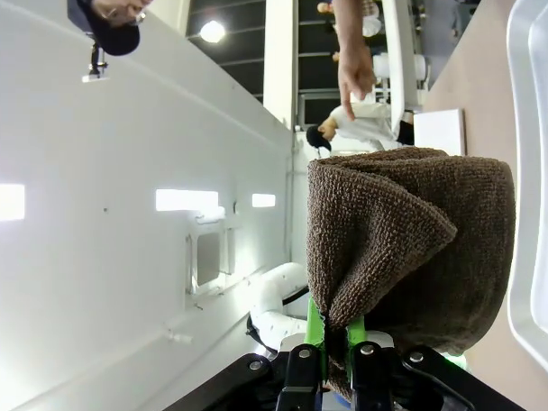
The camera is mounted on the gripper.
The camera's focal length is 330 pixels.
| closer to viewer point (214, 339) vs point (76, 275) | point (76, 275) |
| closer to viewer point (37, 306) vs point (238, 254) | point (37, 306) |
| closer to viewer point (380, 342) vs point (58, 30) | point (380, 342) |
| camera depth of point (182, 144) (m) | 2.9 |
| range point (214, 339) to point (380, 342) (m) | 3.7 |
| Euclidean point (238, 254)–point (76, 275) (m) | 2.4 |
